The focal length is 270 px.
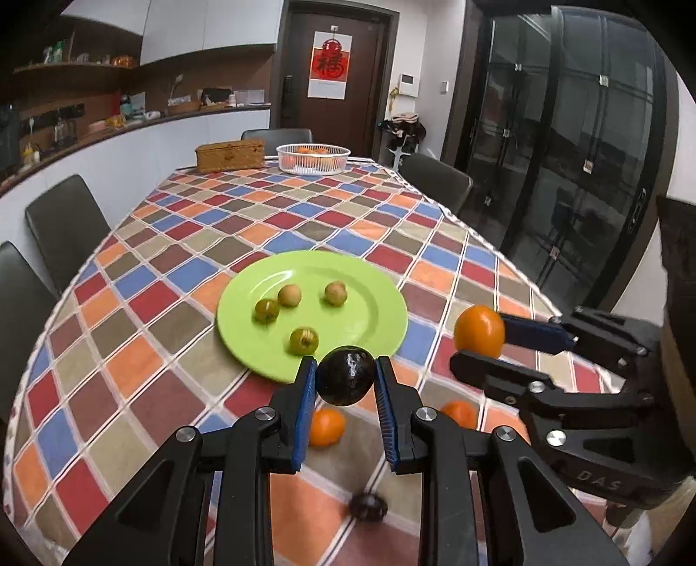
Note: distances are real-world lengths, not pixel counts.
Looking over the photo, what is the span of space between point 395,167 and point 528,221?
3.985ft

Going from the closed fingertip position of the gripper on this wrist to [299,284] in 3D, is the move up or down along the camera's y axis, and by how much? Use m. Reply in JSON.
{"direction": "up", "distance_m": 0.051}

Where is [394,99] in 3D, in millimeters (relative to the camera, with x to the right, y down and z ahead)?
(429, -1713, 1842)

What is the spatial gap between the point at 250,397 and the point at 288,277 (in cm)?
17.8

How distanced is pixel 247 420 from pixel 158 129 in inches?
84.24

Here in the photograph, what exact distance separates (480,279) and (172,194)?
0.814m

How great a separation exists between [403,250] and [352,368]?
388 mm

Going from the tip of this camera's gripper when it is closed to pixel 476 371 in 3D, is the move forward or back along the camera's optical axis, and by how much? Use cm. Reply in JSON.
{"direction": "back", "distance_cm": 2.0}

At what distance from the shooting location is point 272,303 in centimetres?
28.7

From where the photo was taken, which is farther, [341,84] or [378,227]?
[341,84]

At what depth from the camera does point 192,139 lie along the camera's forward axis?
1.428m

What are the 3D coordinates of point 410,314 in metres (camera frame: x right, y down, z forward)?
(0.085, 0.023, 0.338)

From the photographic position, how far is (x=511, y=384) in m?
0.098

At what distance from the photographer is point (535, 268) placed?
1.219 m

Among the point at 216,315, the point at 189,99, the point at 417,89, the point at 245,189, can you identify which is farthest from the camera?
the point at 417,89

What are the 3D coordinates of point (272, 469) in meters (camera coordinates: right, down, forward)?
(-0.022, 0.052, 0.066)

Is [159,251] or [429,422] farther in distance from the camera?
[159,251]

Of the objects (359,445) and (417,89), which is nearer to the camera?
(359,445)

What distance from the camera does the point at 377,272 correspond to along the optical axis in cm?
36.7

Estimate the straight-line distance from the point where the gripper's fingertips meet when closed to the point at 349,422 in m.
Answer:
0.117

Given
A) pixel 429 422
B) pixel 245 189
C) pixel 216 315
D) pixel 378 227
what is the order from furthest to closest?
pixel 245 189 > pixel 378 227 > pixel 216 315 > pixel 429 422

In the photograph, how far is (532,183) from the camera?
3.649ft

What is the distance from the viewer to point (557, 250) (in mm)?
1050

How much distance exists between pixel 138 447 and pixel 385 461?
0.222 meters

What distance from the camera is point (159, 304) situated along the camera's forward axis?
0.298 meters

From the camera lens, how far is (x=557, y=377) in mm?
270

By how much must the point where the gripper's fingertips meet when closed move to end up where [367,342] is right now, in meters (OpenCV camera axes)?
(0.024, 0.014, 0.148)
